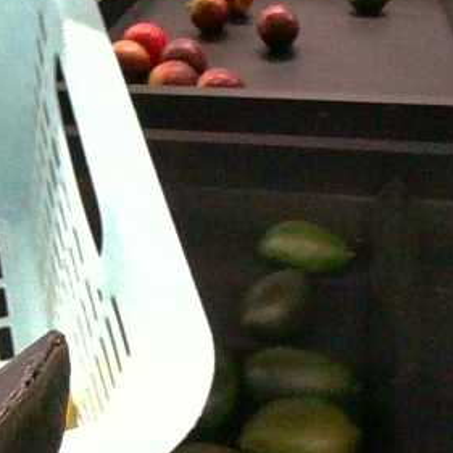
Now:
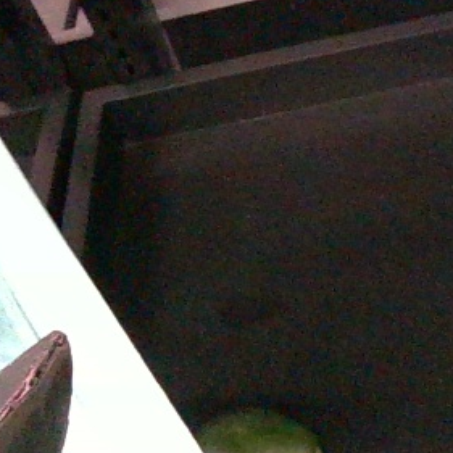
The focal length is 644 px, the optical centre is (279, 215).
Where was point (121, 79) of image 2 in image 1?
[178, 126]
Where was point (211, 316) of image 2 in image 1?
hidden
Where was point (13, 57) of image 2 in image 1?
hidden
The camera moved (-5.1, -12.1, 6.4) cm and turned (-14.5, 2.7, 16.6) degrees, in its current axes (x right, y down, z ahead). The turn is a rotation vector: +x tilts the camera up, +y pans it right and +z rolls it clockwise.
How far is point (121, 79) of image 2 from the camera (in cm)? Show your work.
Match in image 1: (178, 126)
Lens distortion: small
Without the rotation = (178, 126) rotated by (14.5, -2.7, -16.6) degrees = (92, -8)
Shift in y = -8 − 79 = -87 px
Pixels from centre = -8 − 215 = -223 px
Depth = (focal length × move down − pixels from centre × move ahead) / shift = (644 × (-12.1) − (-223) × 6.4) / (-87) = (-7792.4 − (-1427.2)) / (-87) = -6365.2 / (-87) = 73.2 cm
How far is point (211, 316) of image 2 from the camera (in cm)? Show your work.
Match in image 1: hidden, so can't triangulate
Depth ≈ 58.6 cm
